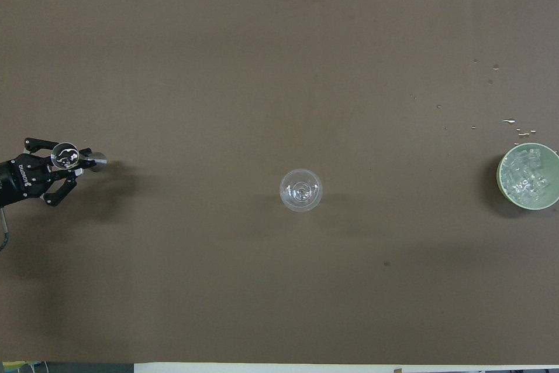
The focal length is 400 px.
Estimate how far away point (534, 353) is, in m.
0.813
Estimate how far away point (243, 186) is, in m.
0.853
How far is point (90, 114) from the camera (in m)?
0.870
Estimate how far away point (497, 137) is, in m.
0.861
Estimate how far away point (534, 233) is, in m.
0.841
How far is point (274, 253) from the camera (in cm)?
83.7
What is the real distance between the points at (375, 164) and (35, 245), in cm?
73.3
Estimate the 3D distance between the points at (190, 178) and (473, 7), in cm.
72.6
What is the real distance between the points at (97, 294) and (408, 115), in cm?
74.8
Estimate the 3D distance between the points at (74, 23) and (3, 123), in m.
0.268
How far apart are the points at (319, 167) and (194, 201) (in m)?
0.275
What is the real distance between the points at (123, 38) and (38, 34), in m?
0.189
